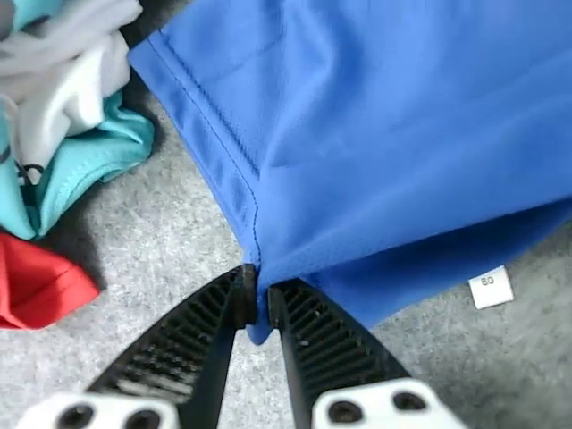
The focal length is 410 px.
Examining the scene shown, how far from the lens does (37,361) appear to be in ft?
0.678

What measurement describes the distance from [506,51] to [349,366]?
0.122 meters

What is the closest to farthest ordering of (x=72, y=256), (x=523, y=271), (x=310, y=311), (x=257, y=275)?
1. (x=310, y=311)
2. (x=257, y=275)
3. (x=523, y=271)
4. (x=72, y=256)

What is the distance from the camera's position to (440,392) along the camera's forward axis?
0.159 meters

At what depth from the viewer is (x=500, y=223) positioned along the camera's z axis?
0.455 ft

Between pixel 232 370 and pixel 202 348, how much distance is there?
0.097 metres

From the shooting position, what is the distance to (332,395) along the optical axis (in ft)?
0.244

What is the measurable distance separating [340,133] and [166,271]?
100mm

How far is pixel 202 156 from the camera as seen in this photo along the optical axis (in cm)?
16.8

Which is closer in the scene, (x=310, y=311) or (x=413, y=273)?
(x=310, y=311)

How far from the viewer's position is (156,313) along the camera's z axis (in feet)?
0.621

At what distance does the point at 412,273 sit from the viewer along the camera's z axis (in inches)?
5.52

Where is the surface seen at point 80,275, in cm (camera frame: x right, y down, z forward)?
(-9.1, 3.1, 19.1)

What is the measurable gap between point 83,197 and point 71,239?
0.074 feet

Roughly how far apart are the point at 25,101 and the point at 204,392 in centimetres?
12.8

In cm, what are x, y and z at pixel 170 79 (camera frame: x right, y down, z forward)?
(-4.4, -5.5, 17.3)

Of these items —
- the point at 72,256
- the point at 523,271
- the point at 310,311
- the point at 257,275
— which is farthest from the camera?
the point at 72,256

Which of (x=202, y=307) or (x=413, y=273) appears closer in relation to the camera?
(x=202, y=307)

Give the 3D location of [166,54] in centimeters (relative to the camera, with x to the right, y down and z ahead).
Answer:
(-4.6, -6.6, 17.4)

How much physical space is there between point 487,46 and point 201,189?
124mm

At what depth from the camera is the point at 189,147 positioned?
17.0 centimetres

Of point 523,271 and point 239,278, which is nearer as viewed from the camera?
point 239,278

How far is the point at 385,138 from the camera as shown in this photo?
14.8 cm
